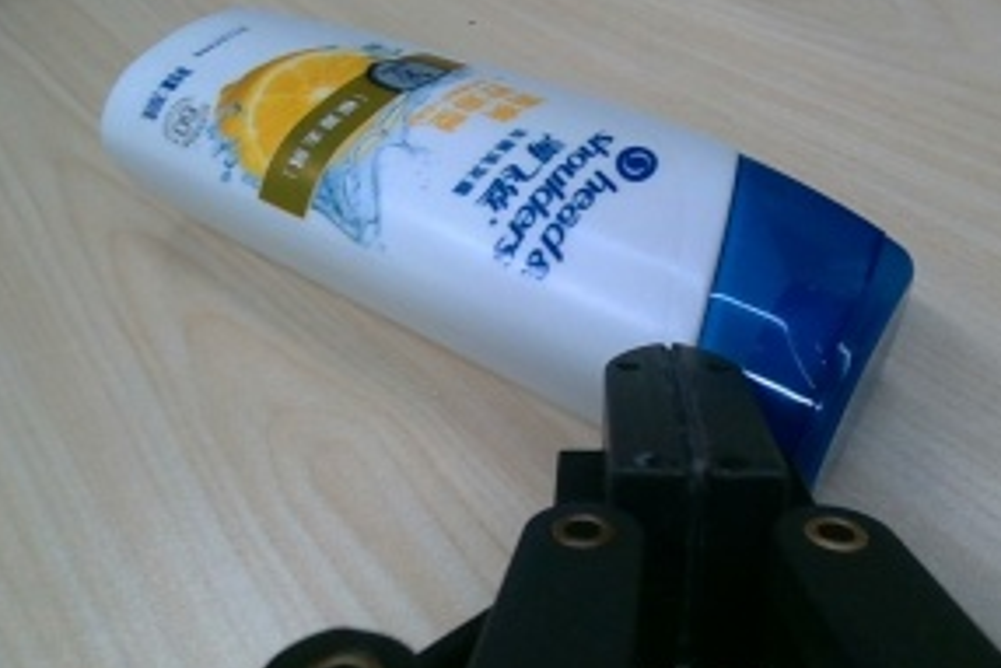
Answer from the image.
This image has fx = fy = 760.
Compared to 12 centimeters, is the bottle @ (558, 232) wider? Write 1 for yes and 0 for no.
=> 0
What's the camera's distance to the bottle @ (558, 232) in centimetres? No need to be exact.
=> I'd say 12 centimeters.
